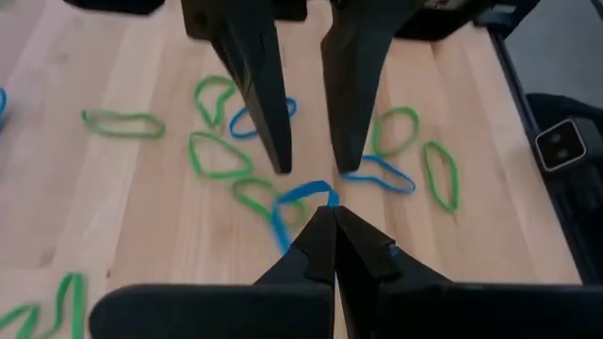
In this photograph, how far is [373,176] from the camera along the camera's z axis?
30.3cm

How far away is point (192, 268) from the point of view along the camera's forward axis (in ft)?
0.823

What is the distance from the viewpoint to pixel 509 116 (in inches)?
14.08

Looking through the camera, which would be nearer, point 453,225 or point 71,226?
point 71,226

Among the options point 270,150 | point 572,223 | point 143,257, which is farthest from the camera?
point 572,223

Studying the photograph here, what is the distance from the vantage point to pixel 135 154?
0.287 m

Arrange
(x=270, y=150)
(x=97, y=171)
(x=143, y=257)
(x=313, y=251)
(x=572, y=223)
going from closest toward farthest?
(x=313, y=251), (x=270, y=150), (x=143, y=257), (x=97, y=171), (x=572, y=223)

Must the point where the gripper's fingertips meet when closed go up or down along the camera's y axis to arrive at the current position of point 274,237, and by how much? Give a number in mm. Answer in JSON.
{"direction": "down", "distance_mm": 38}

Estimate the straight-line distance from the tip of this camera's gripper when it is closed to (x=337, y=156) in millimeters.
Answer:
33

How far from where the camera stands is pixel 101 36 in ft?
1.120

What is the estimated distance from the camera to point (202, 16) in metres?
0.118

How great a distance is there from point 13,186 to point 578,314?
36.3 cm

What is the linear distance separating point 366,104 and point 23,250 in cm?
29.3

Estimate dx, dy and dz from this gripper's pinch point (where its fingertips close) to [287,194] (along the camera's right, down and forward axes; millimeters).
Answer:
(-25, 1, 174)

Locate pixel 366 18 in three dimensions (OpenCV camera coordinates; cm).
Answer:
(2.3, -5.7, 11.1)

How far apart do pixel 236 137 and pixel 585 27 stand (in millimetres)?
2395

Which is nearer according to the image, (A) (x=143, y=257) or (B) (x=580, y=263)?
(A) (x=143, y=257)

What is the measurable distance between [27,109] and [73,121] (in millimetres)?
46

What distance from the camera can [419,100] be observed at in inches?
13.89

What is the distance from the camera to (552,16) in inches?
70.28

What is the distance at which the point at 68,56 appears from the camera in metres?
0.325

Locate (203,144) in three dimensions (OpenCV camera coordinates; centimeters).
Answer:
(-9.8, -2.7, 29.9)

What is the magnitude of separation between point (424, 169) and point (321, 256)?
274mm

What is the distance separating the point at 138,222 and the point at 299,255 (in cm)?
23.9

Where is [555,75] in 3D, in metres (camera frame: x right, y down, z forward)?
(1.305, -0.502, 1.567)

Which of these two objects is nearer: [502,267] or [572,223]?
[502,267]

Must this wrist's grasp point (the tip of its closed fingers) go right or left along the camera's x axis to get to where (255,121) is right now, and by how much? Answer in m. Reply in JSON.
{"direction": "left", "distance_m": 0.029}
